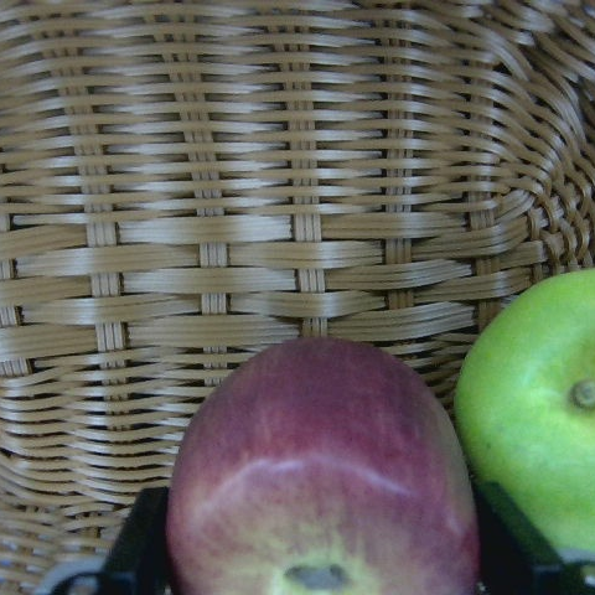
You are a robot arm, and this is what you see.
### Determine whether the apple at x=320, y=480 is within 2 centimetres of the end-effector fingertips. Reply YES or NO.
NO

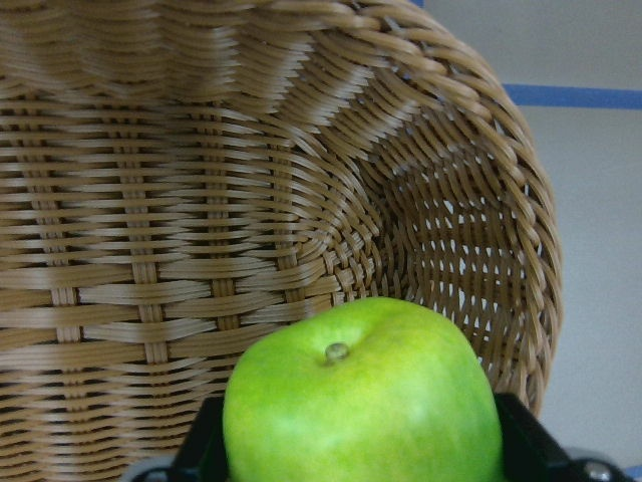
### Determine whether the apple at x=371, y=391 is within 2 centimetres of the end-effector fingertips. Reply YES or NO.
NO

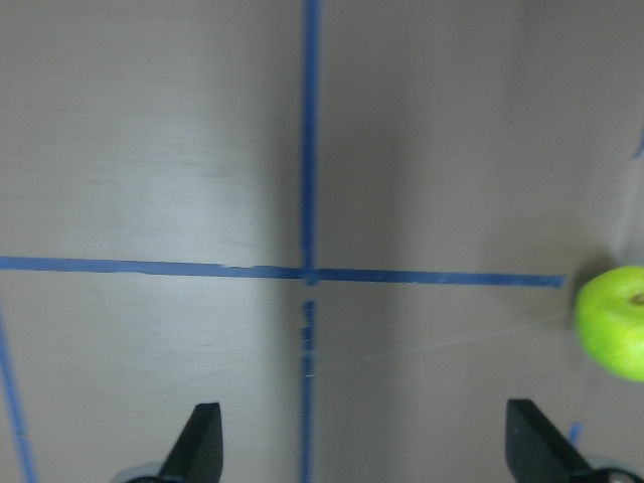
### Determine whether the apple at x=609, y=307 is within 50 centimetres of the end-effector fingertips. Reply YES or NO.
YES

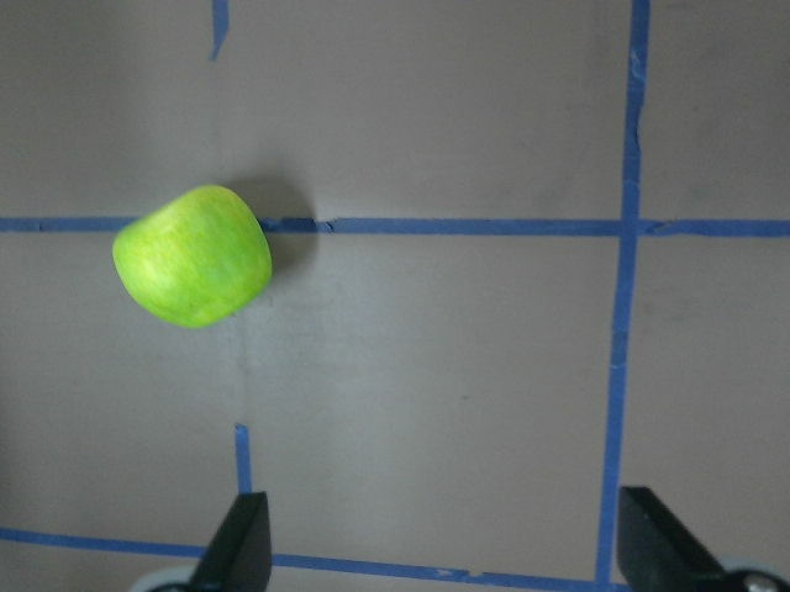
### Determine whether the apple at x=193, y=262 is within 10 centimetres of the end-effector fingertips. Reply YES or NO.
NO

